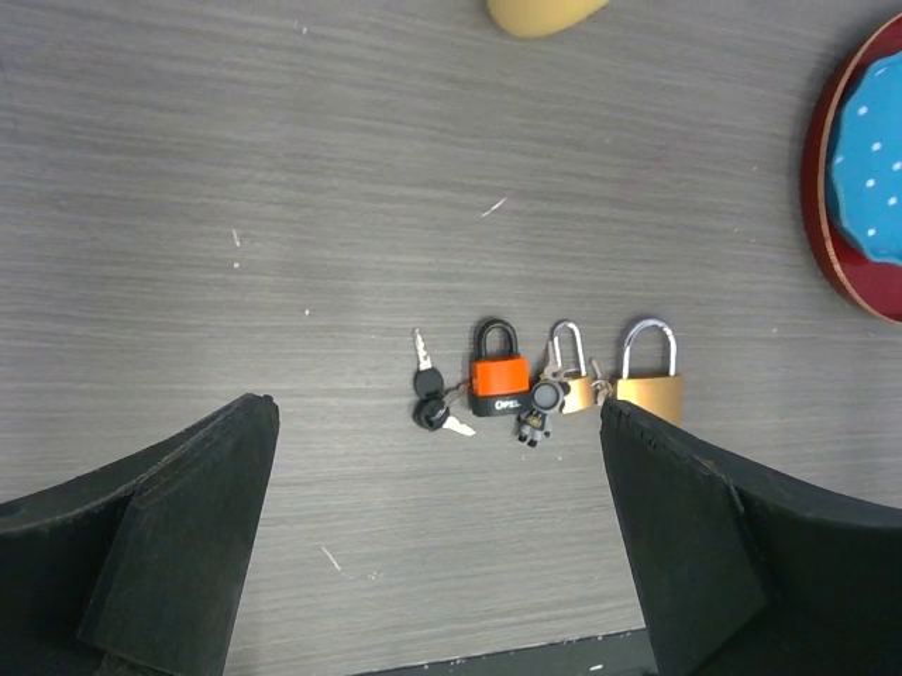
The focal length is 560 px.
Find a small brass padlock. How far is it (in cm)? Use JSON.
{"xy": [578, 379], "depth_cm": 44.9}
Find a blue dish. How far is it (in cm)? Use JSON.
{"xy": [866, 158], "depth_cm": 51.3}
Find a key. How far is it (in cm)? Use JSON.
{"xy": [427, 379], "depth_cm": 41.6}
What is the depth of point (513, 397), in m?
0.42
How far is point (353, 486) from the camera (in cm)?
41.3
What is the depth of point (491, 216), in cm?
42.0
